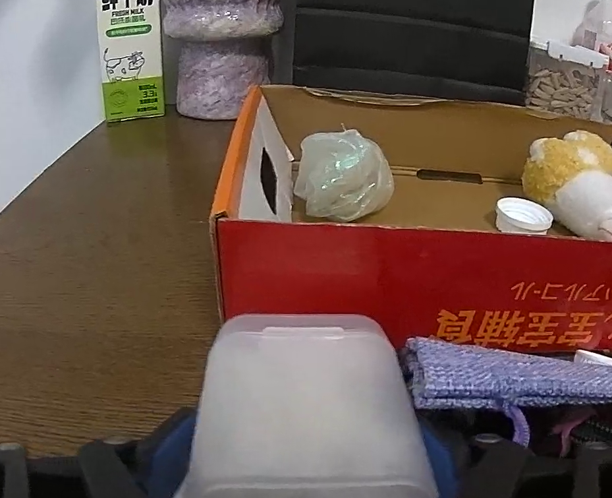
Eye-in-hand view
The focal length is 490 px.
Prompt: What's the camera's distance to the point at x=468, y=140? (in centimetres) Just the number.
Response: 39.1

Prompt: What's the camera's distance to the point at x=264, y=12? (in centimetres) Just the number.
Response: 48.1

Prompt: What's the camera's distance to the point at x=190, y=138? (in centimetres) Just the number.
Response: 48.1

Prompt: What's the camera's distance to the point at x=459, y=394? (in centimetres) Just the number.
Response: 12.1

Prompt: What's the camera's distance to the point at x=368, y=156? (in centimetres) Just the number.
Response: 29.3

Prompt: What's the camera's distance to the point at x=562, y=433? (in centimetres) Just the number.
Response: 14.9

